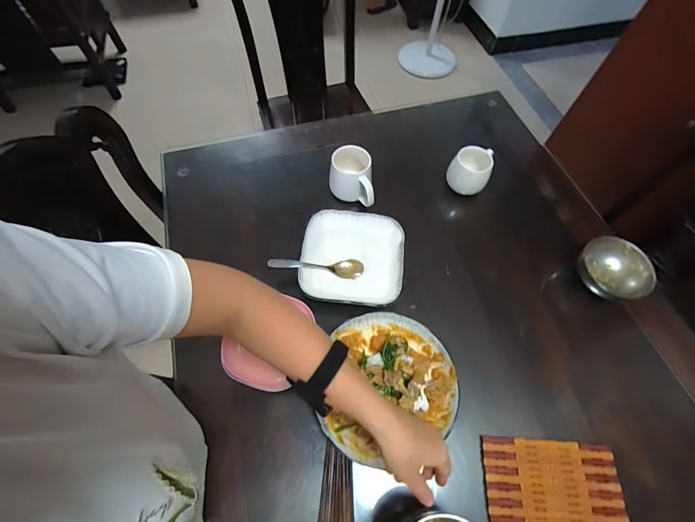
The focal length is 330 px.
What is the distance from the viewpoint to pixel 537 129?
189.5 centimetres

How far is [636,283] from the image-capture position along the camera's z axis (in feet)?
1.999

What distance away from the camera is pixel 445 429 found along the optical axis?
0.484 metres

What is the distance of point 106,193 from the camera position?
62.5 centimetres

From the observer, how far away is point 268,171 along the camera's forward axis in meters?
0.775

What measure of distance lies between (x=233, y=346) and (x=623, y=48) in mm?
1643

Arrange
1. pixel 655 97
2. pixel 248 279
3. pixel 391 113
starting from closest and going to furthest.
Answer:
pixel 248 279
pixel 391 113
pixel 655 97

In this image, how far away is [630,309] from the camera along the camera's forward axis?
646mm

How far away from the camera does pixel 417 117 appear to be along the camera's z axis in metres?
0.874

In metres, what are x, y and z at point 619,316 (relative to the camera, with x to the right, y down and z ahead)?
(0.544, 0.111, 0.654)

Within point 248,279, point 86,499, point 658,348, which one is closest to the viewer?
point 86,499

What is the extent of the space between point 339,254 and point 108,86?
240.7 cm

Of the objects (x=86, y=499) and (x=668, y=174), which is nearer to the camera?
(x=86, y=499)

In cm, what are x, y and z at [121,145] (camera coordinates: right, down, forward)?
(-47.1, -24.0, 68.1)

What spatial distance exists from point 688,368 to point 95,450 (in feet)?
2.895

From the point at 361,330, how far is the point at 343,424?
0.485ft

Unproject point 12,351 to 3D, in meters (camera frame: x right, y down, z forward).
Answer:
(-0.188, 0.051, 0.183)

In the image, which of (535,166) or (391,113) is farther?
(535,166)

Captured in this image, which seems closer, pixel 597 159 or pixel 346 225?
pixel 346 225

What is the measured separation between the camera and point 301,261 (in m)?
0.608

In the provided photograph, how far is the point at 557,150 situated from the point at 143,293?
175.1 cm

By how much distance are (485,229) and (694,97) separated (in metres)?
1.044

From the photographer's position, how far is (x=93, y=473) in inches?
8.04
